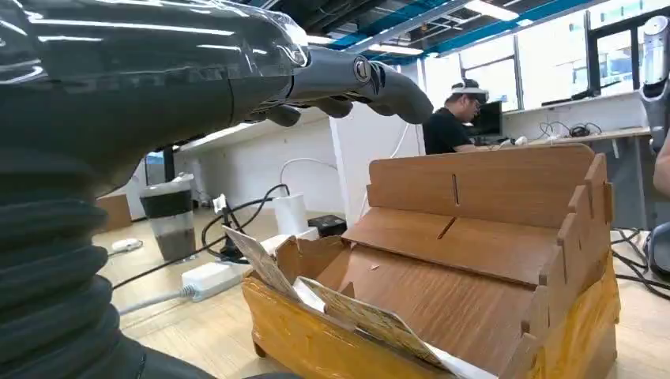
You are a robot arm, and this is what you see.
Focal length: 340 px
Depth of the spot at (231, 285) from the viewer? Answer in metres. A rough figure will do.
Approx. 0.49 metres.

